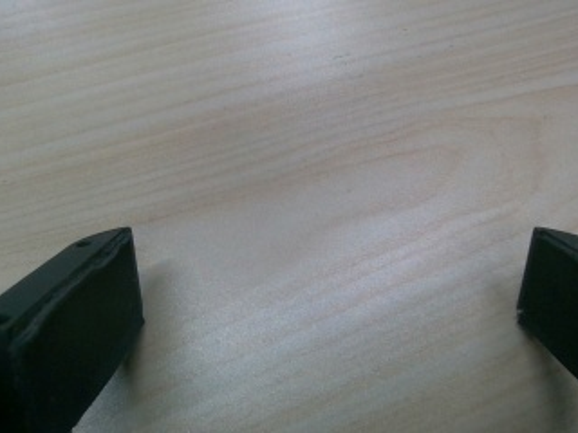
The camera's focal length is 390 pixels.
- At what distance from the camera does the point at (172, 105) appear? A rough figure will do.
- 130 millimeters.
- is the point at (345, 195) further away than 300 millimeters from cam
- No.
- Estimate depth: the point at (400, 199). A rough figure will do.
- 113 millimeters.
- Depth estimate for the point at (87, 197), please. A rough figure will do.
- 115 millimeters.
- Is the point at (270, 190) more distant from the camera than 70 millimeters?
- Yes.
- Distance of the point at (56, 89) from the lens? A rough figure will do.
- 134 millimeters.
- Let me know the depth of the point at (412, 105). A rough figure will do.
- 130 millimeters.
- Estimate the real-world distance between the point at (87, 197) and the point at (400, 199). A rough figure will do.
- 91 millimeters.
